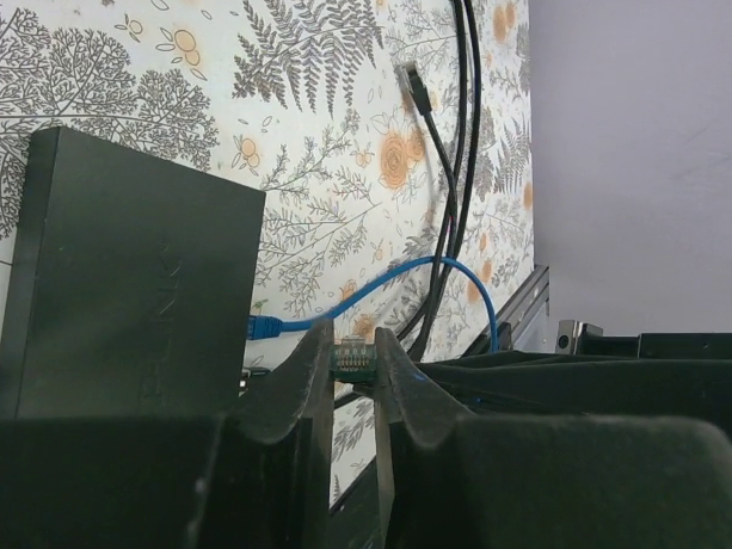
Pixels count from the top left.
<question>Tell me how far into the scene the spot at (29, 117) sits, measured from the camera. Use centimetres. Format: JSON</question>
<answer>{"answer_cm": 17.4}</answer>
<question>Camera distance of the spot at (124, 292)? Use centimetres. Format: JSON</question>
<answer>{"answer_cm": 18.4}</answer>
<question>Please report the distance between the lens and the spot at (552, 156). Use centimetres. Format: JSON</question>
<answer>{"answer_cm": 70.3}</answer>
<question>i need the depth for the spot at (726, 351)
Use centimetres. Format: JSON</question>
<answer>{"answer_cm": 14.5}</answer>
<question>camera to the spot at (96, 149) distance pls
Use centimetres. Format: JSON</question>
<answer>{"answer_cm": 17.0}</answer>
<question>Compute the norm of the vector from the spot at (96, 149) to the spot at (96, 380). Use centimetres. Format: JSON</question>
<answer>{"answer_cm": 8.8}</answer>
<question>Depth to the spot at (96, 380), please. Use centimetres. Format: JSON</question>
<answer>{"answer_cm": 17.8}</answer>
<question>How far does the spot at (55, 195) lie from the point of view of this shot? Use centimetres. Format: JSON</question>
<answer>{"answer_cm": 16.1}</answer>
